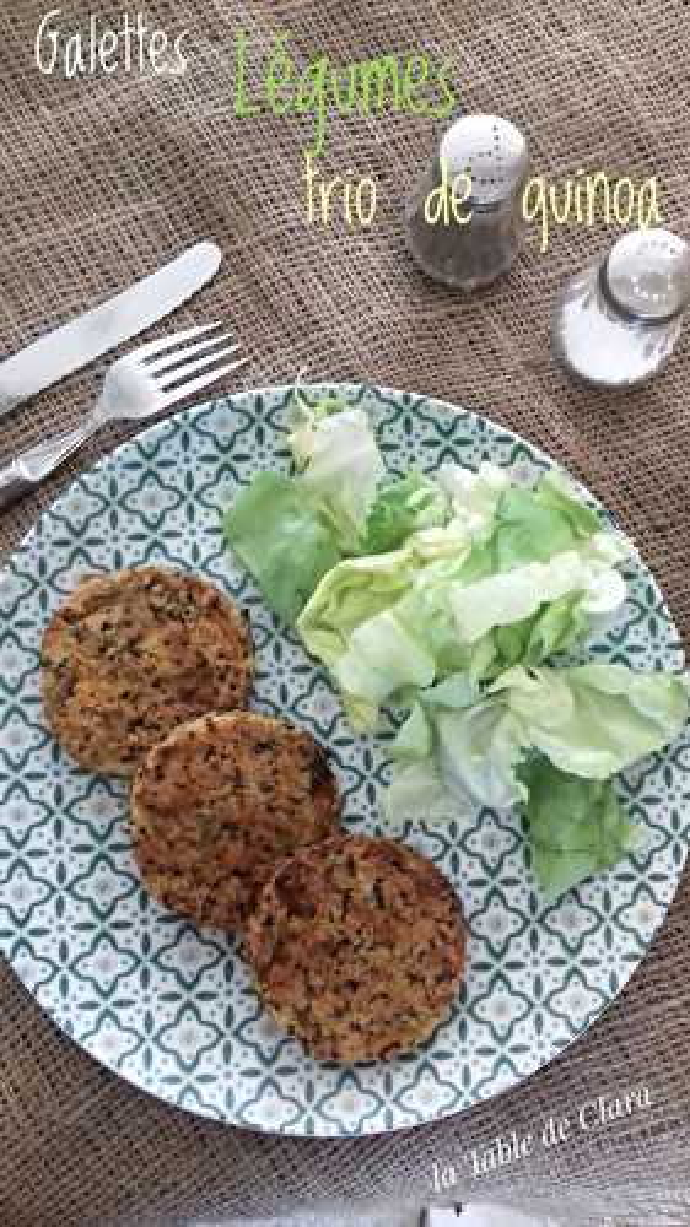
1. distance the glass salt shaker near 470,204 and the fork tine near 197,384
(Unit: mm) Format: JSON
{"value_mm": 128}
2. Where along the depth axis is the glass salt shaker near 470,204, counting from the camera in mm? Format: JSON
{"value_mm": 1011}
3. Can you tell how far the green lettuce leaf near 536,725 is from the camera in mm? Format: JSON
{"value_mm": 965}
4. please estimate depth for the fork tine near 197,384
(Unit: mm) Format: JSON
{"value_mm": 1018}
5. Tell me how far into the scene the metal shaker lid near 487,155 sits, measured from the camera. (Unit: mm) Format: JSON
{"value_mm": 1003}
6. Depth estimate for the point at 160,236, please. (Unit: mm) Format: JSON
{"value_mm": 1046}
